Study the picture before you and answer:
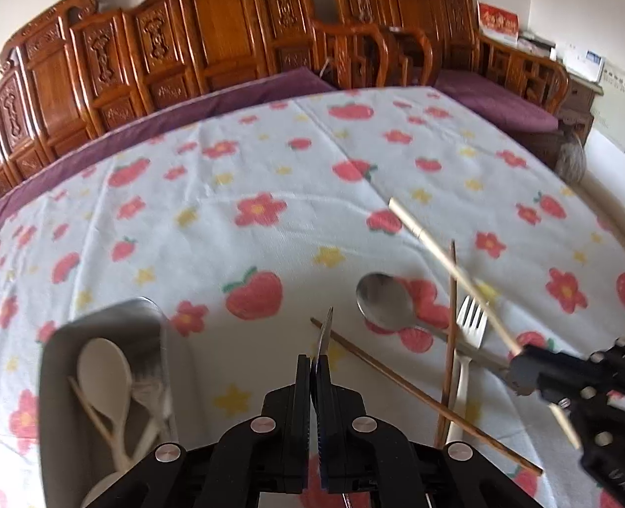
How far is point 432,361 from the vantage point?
7.83 inches

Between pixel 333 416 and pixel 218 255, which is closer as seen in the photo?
pixel 333 416

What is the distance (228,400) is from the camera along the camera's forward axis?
7.46 inches

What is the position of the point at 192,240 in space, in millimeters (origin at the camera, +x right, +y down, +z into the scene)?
(-123, -16, 297)

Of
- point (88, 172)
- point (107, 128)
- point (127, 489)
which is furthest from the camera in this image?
point (107, 128)

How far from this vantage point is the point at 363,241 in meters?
0.28

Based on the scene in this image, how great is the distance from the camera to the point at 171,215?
1.075ft

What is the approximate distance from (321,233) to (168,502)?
25.9cm

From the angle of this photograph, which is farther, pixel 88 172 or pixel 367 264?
pixel 88 172

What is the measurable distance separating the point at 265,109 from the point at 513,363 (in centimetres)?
53.7

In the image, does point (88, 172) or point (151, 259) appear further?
point (88, 172)

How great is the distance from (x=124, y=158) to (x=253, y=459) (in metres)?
0.57

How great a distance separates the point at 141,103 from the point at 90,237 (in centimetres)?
89.0

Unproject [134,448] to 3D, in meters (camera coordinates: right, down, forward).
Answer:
(-0.131, 0.137, 0.160)

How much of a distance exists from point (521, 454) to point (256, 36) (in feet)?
4.19

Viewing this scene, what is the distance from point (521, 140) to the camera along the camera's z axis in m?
0.79

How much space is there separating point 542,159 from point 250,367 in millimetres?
1252

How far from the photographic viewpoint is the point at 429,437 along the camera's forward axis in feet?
0.53

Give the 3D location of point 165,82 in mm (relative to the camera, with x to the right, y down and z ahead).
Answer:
(-536, -656, 914)

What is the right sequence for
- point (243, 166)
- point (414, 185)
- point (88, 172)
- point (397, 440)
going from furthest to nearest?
point (88, 172) > point (243, 166) > point (414, 185) > point (397, 440)

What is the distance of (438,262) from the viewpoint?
0.26 meters

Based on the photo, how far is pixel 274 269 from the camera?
10.39 inches

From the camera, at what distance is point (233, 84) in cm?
100.3
